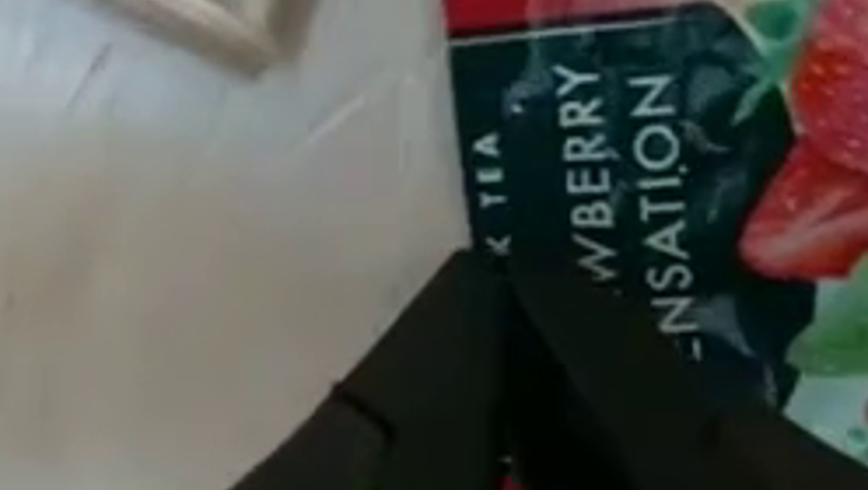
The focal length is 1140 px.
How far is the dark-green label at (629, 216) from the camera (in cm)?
9.3
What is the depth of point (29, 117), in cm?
9.9
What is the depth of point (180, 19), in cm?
9.6
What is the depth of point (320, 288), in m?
0.10
